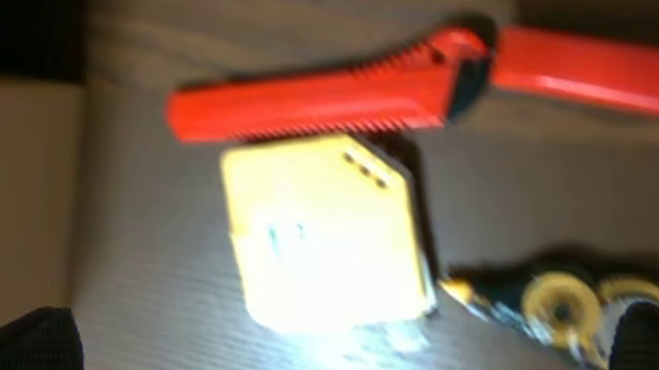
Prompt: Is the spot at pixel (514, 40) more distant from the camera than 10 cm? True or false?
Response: true

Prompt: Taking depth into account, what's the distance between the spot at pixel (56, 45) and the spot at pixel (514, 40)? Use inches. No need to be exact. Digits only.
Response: 9

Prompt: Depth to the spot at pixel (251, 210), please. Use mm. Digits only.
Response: 249

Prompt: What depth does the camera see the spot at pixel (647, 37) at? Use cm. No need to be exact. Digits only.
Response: 21

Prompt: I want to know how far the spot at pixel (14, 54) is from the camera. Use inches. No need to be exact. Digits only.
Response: 11

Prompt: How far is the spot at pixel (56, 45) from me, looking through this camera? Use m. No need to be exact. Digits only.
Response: 0.28

